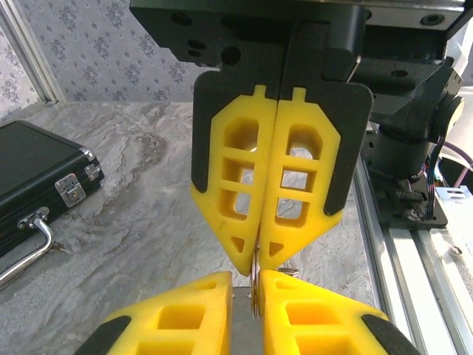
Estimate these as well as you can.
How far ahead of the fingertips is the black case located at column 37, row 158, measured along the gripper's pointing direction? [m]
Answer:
Roughly 0.273 m.
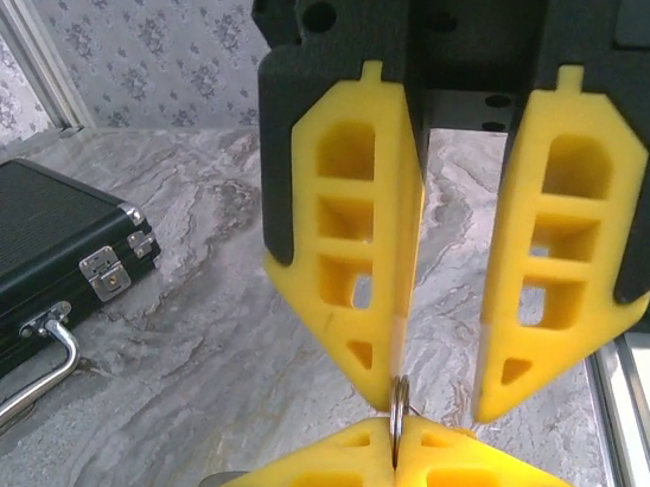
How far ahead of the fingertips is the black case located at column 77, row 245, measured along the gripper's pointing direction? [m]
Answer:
Roughly 0.243 m.
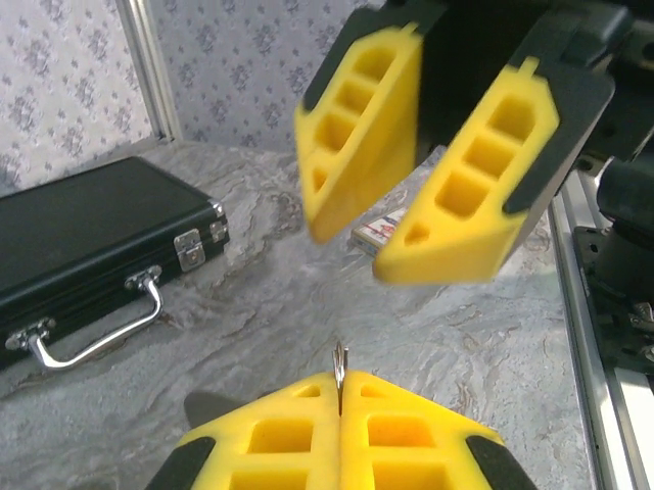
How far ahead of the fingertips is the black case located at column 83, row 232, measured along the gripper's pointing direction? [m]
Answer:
Roughly 0.271 m.
